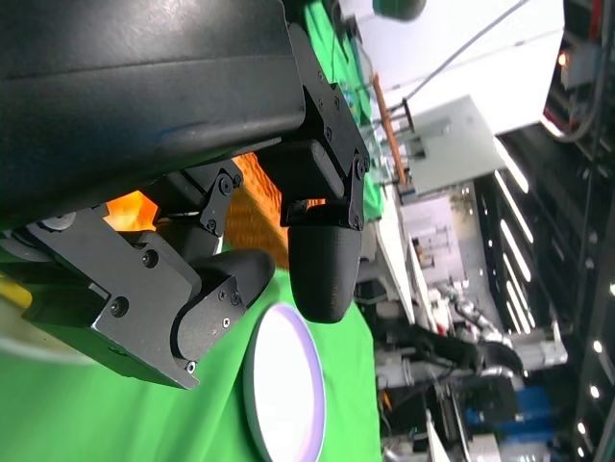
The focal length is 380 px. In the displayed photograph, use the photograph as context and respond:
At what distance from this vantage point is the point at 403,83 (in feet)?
7.235

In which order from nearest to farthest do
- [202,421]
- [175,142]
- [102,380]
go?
1. [175,142]
2. [102,380]
3. [202,421]

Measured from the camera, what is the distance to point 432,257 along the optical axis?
223.73 inches

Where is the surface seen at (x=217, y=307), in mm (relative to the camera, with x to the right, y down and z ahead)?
(-27, 21, 107)

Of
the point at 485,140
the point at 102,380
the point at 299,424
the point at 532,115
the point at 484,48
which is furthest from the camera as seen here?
the point at 532,115

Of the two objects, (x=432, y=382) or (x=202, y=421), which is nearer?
(x=202, y=421)

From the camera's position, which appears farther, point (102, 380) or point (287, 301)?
point (287, 301)

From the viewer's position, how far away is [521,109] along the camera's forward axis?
7.871ft

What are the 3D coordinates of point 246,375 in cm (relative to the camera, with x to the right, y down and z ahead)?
(-7.1, 14.9, 39.3)

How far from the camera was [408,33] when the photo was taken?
6.576 ft

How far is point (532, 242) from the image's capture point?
537.6 centimetres

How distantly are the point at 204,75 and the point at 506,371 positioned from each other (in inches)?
96.23

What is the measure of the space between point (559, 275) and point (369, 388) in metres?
5.505

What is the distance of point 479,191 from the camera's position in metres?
5.673

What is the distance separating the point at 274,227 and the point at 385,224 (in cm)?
121.4

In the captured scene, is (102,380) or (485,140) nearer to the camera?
(102,380)

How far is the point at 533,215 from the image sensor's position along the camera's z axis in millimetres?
5428

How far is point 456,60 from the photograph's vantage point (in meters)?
2.108

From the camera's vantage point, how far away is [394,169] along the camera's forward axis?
1.288 m

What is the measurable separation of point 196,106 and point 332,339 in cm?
66.4

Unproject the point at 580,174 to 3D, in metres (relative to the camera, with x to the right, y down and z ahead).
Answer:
(3.437, -0.740, 4.810)

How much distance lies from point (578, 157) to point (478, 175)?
449.8 cm
